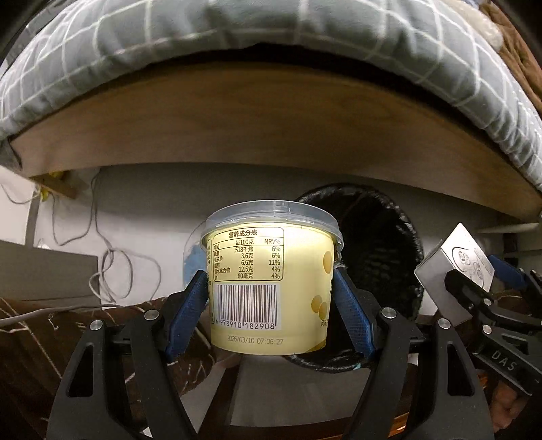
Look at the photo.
How wide does the yellow cup at (271,253) measure? Answer: 61 millimetres
How far from the camera would you say the yellow cup at (271,253) is? Answer: 88 millimetres
